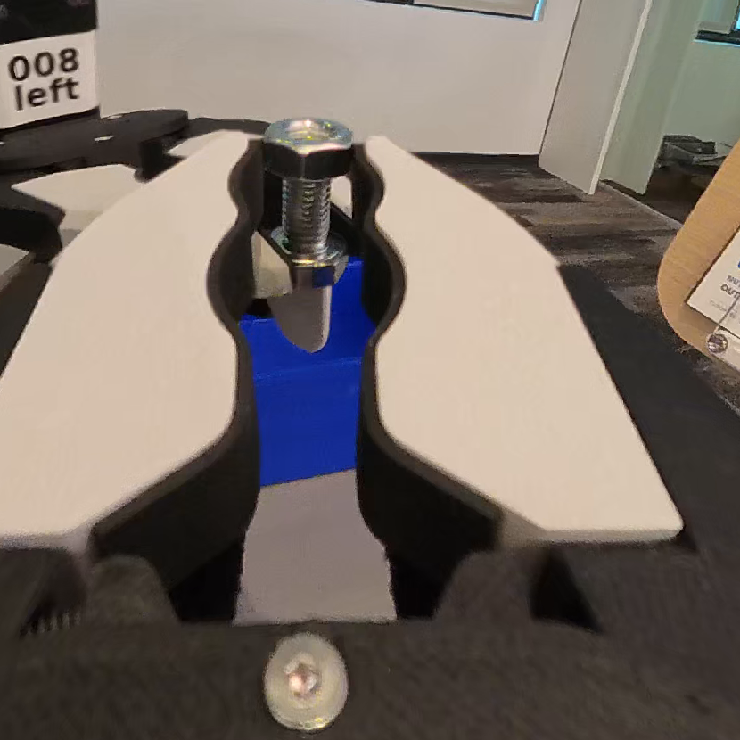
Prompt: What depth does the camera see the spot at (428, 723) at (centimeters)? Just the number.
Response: 5.7

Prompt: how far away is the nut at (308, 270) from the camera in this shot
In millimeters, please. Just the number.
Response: 142

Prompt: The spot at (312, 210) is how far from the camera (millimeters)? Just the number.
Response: 136

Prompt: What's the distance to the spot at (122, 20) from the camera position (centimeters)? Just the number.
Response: 247.8

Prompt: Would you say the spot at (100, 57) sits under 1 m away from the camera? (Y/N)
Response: N

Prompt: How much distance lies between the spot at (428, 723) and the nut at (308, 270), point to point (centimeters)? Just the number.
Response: 9.7

